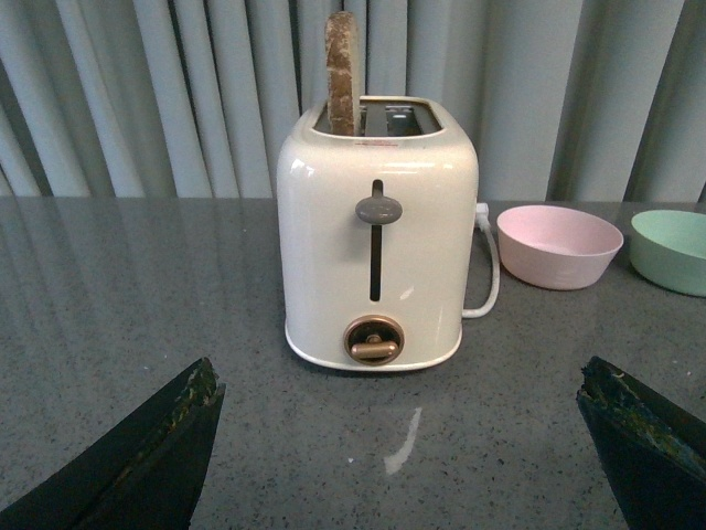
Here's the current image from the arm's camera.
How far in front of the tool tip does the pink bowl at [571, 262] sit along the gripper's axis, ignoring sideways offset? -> Approx. 260 millimetres.
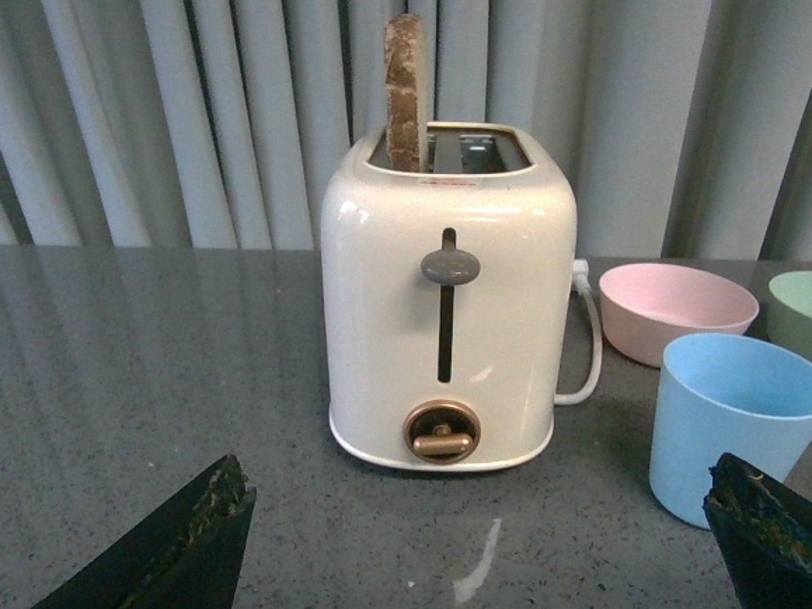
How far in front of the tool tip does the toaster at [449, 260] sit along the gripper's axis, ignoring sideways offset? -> Approx. 134 millimetres.
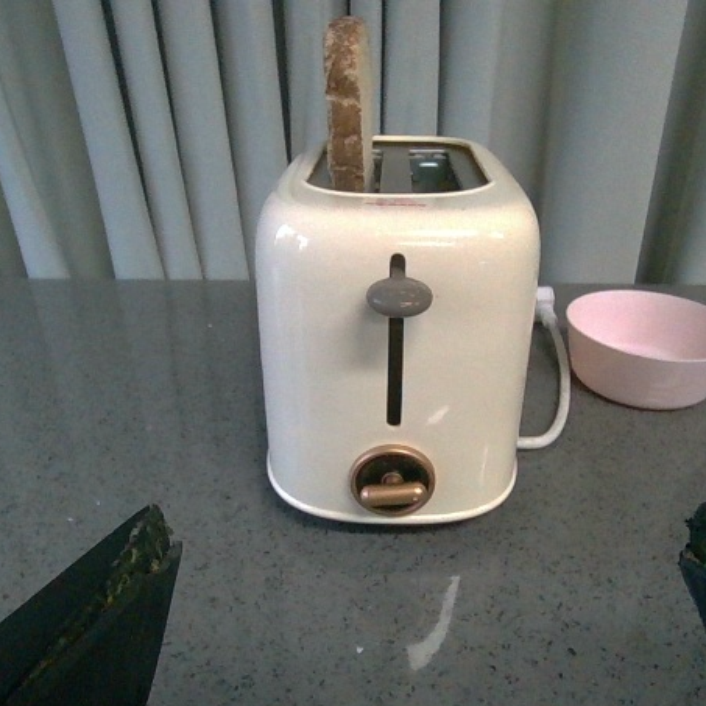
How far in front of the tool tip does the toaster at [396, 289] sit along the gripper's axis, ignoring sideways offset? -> Approx. 133 millimetres.
